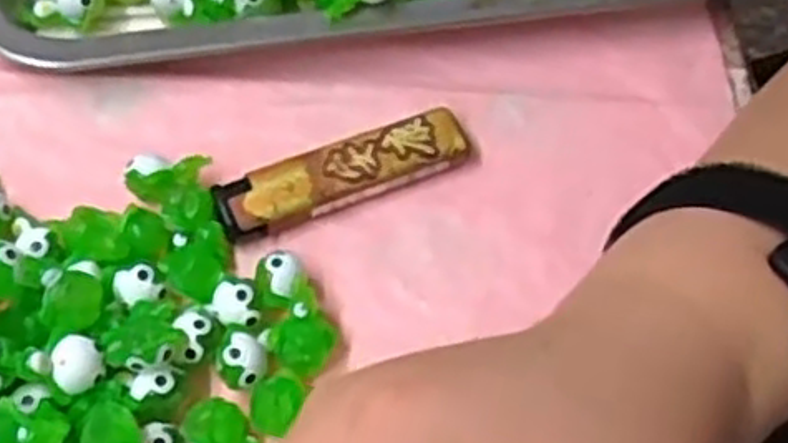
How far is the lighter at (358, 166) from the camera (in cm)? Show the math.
Opposite edges: (217, 219), (466, 130)
Physical span: about 8.1 cm
Span in pixels = sqrt((466 - 217)^2 + (219 - 130)^2) = 264 px
Focal length: about 1060 px
Depth = focal length * physical span / span in pixels = 1060 * 8.1 / 264 = 32.5 cm
